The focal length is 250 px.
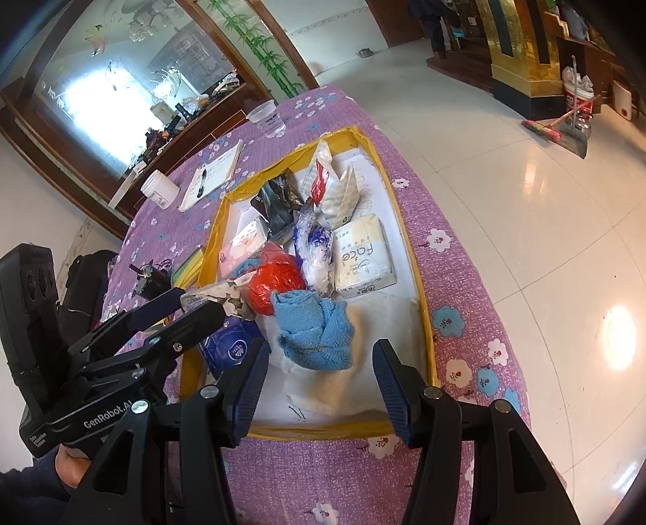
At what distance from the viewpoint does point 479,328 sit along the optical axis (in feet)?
0.490

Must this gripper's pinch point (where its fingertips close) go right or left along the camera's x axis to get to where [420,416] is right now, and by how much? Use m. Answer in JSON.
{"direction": "right", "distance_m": 0.033}

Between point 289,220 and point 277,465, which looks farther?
point 289,220

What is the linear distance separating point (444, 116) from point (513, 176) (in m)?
0.800

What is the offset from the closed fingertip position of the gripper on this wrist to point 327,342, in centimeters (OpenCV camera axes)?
(0.4, 0.0, 1.1)

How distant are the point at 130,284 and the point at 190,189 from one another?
0.308 meters

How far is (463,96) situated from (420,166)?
110.4 centimetres

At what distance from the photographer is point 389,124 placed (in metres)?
1.584

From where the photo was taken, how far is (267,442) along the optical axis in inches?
7.11

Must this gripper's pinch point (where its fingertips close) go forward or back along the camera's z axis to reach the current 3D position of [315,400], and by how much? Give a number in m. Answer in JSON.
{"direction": "forward", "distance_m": 0.036}

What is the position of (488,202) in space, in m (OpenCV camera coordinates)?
(0.832, -0.377, 0.966)

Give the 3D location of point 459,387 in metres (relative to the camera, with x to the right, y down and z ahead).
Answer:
(0.094, 0.072, 0.134)

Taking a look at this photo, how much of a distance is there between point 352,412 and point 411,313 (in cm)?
7.9

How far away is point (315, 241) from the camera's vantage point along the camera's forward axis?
0.195 meters

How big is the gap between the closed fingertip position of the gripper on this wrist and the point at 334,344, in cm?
1.5

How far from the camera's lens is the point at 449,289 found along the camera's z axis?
0.569 feet

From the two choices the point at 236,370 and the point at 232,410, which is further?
the point at 236,370

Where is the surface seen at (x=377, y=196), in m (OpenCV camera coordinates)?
(0.062, -0.087, 0.246)

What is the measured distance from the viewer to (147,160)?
1.112 m

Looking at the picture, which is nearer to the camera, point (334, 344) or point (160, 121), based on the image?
point (334, 344)

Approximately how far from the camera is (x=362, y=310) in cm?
17.6

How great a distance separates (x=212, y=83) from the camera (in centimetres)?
100.6

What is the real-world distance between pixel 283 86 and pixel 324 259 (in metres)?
1.394

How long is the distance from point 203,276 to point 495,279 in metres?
1.016

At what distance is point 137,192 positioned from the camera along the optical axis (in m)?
1.203

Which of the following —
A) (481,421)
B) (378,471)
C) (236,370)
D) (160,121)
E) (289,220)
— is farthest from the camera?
(160,121)

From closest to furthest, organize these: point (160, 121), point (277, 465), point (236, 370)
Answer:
point (236, 370) < point (277, 465) < point (160, 121)
